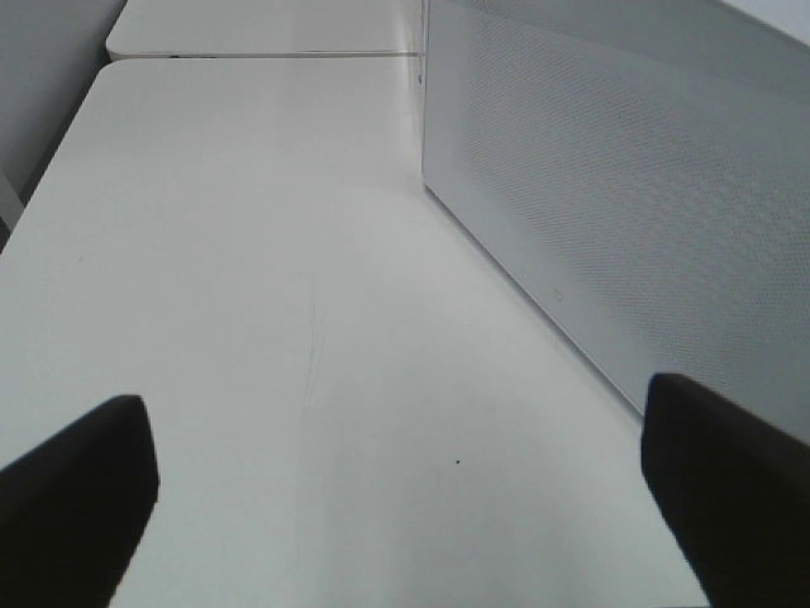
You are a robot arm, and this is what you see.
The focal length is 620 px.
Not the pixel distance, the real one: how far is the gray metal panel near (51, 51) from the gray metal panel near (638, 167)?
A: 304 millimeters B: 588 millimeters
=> B
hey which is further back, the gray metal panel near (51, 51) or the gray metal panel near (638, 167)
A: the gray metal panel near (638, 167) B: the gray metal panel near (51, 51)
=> B
